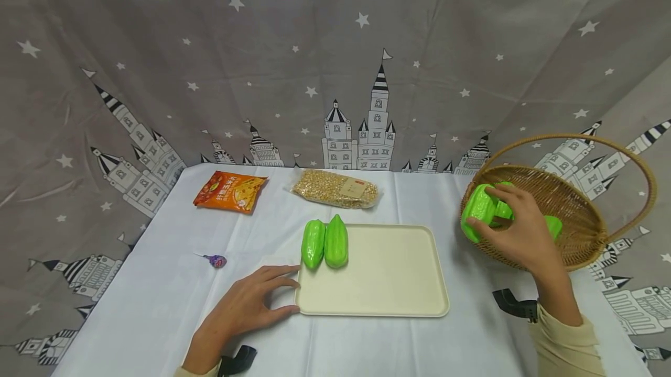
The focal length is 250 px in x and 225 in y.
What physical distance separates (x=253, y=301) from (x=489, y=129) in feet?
2.091

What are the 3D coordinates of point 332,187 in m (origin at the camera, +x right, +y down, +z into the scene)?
(-0.037, -0.004, 0.646)

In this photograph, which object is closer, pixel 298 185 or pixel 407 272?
pixel 407 272

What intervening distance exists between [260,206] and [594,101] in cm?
75.8

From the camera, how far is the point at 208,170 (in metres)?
0.710

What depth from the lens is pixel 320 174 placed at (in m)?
0.677

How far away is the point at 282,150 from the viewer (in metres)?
0.689

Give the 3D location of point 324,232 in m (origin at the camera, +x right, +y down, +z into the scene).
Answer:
(-0.048, 0.108, 0.557)

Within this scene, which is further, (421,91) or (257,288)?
(421,91)

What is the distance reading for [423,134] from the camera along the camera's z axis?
641 mm

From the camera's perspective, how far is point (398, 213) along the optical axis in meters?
0.642

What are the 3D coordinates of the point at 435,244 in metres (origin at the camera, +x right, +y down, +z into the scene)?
(0.205, 0.142, 0.581)

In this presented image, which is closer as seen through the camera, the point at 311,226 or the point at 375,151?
the point at 311,226

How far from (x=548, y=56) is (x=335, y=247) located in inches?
21.15

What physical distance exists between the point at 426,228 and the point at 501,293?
0.231 metres

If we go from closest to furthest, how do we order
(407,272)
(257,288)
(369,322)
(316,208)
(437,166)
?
(257,288)
(369,322)
(407,272)
(316,208)
(437,166)

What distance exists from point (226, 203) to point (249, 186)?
0.236 ft

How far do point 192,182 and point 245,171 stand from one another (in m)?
0.137

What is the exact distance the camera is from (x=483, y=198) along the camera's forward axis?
45.4 cm

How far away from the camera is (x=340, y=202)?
63.1 cm

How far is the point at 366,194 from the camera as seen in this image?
636 mm

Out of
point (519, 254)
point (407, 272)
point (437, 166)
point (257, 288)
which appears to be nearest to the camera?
point (519, 254)

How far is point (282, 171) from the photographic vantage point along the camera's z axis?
2.310 feet
